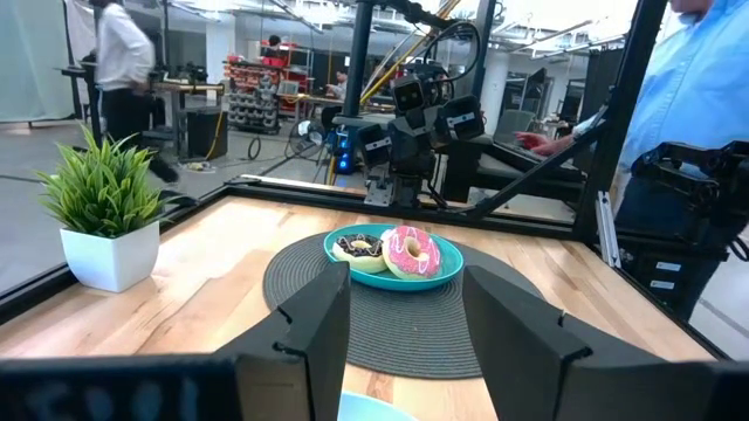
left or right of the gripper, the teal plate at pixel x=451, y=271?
Pretty sure it's right.
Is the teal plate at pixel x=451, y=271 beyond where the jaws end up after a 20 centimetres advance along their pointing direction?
yep
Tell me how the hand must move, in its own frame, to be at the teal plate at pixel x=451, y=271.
The gripper should go 8.4 centimetres to the right, 18.0 centimetres down and 34.1 centimetres forward.
